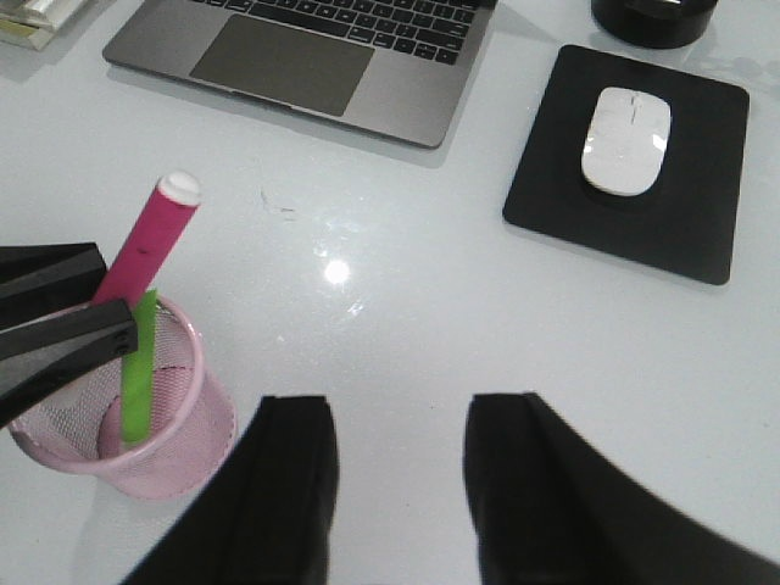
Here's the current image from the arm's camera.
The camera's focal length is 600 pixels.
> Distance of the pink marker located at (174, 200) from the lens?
8.0 inches
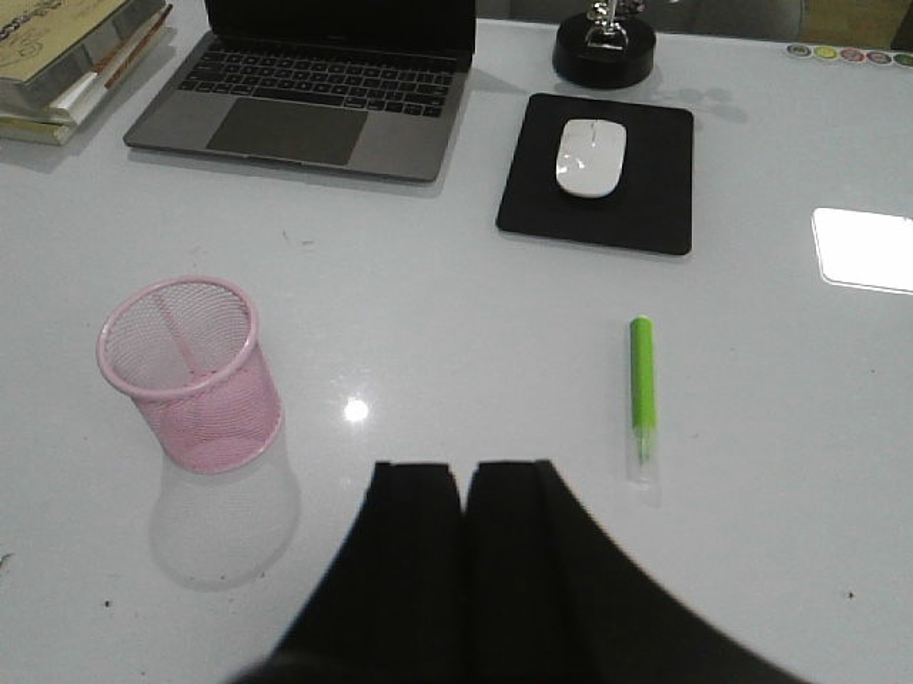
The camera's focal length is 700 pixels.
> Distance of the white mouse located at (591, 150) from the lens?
24.7 inches
